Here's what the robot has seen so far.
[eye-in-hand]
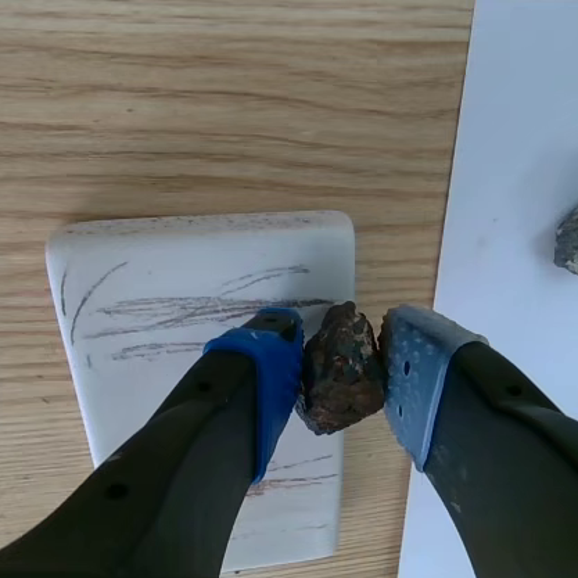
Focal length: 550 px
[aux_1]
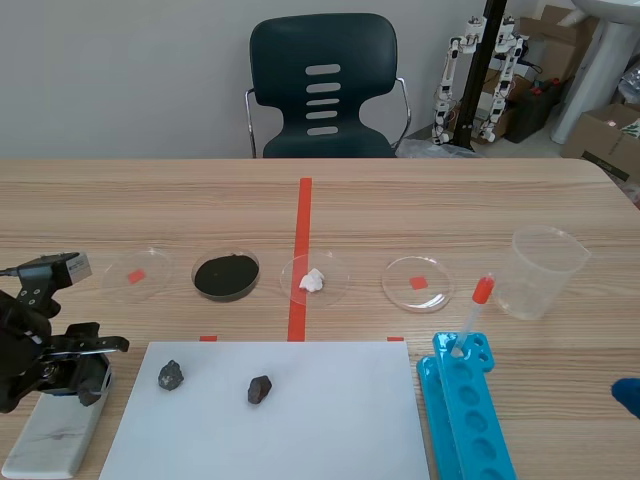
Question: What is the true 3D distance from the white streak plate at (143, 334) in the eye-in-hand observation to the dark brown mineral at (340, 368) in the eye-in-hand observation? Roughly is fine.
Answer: 2 inches

